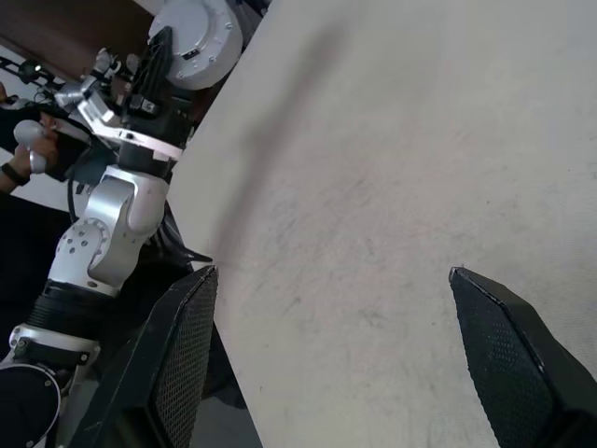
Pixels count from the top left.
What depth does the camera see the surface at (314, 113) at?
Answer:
Its depth is about 38.7 cm.
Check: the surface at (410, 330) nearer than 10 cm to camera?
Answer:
Nope
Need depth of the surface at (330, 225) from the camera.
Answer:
That's 29.6 cm.
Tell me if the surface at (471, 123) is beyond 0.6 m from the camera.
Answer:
Nope
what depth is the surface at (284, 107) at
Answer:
Depth: 44.6 cm.
